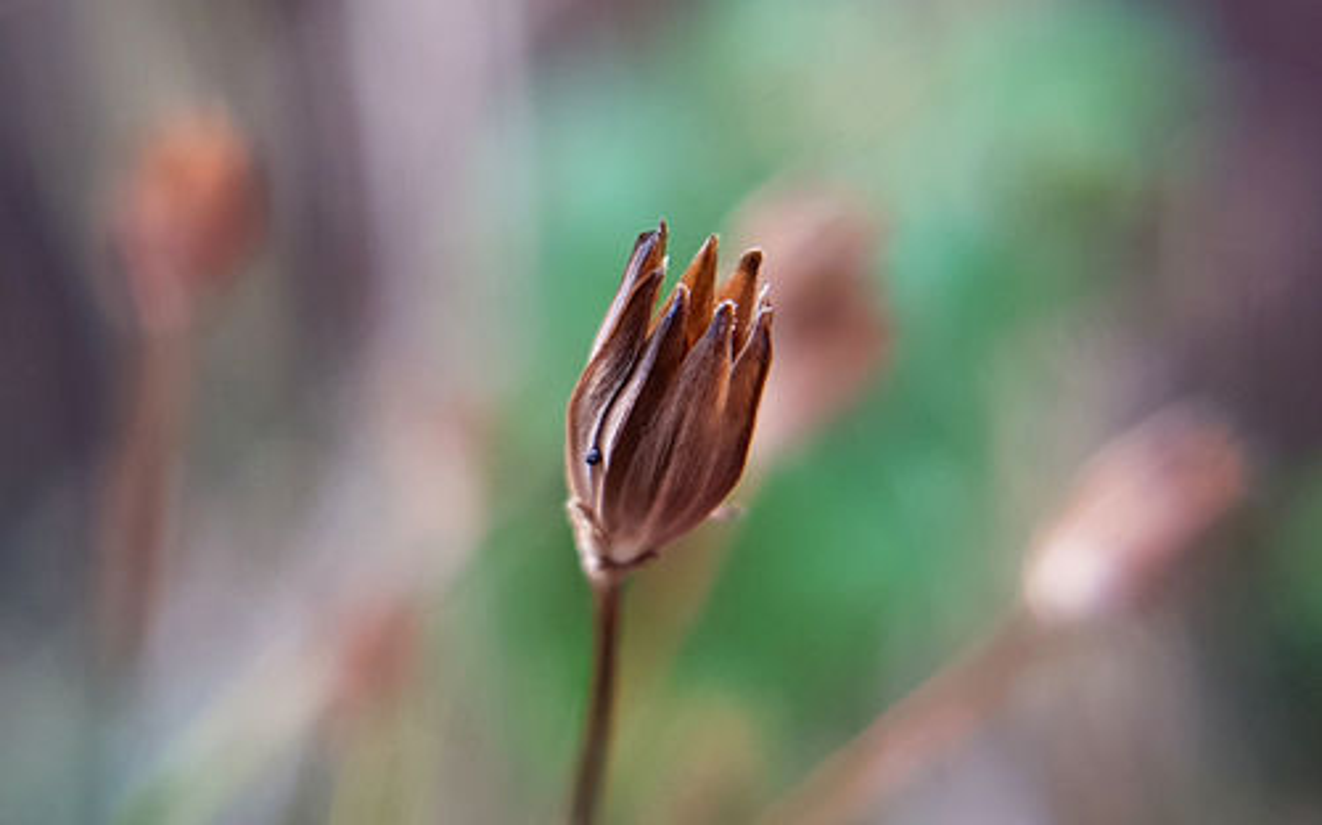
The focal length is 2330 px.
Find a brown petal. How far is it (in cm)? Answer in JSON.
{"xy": [649, 442], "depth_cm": 9.2}
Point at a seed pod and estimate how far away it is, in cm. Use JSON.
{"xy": [664, 405], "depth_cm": 9.1}
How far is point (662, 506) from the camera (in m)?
0.094
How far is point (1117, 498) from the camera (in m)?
0.133
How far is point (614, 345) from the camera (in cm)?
9.1
